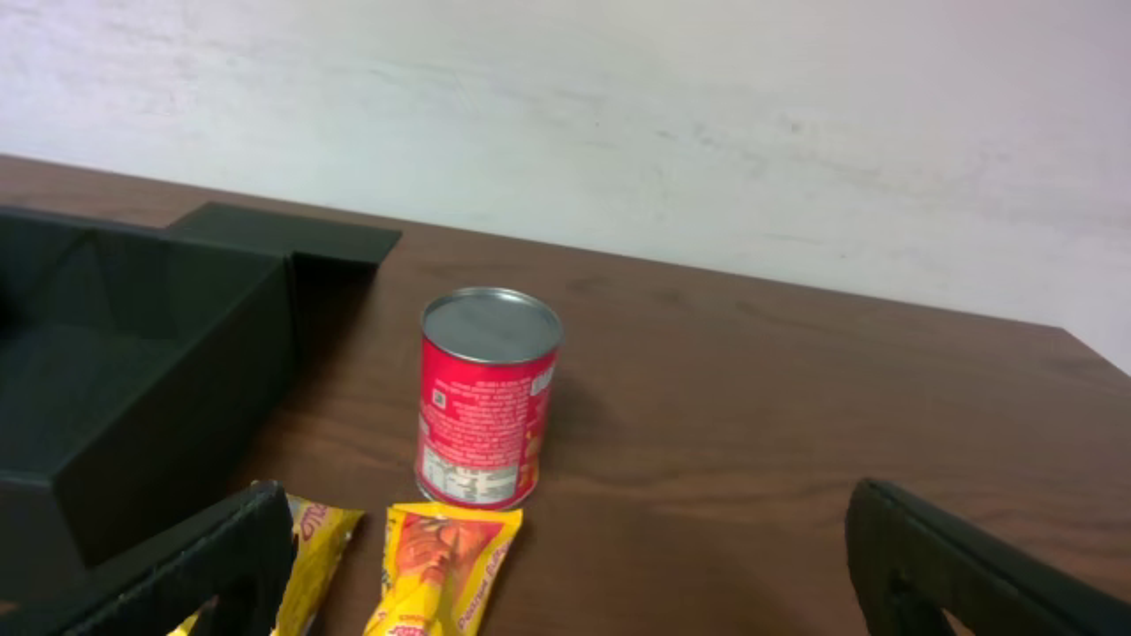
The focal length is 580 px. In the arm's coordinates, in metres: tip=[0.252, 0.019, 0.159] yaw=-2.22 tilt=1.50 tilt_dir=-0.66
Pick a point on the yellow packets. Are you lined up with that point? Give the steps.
Yellow packets: pixel (442, 566)
Where the gripper would land if lowered vertically: below the image
Offset right in the image: about -0.033 m
Offset up in the image: about 0.091 m
Image right, in the arm's axes = (cos(yaw), sin(yaw)) = (cos(-2.22), sin(-2.22)) = (-0.605, -0.797)
Image up, in the arm's axes = (-sin(yaw), cos(yaw)) = (0.797, -0.605)
Move = offset right * image right + offset up * image up = -0.033 * (-0.605, -0.797) + 0.091 * (0.797, -0.605) = (0.092, -0.029) m
New position = tip + move = (0.252, 0.019) + (0.092, -0.029) = (0.344, -0.010) m
Distance to move = sqrt(0.092^2 + (-0.029)^2) = 0.096 m
Lined up (within 0.02 m)? 0.096 >= 0.02, so no
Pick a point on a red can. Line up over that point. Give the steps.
Red can: pixel (486, 398)
Where the gripper would land if lowered vertically: below the image
Offset right in the image: about -0.023 m
Offset up in the image: about 0.147 m
Image right, in the arm's axes = (cos(yaw), sin(yaw)) = (cos(-2.22), sin(-2.22)) = (-0.605, -0.797)
Image up, in the arm's axes = (-sin(yaw), cos(yaw)) = (0.797, -0.605)
Move = offset right * image right + offset up * image up = -0.023 * (-0.605, -0.797) + 0.147 * (0.797, -0.605) = (0.131, -0.071) m
New position = tip + move = (0.252, 0.019) + (0.131, -0.071) = (0.383, -0.052) m
Distance to move = sqrt(0.131^2 + (-0.071)^2) = 0.149 m
Lined up to begin with (within 0.02 m)? 0.149 >= 0.02, so no
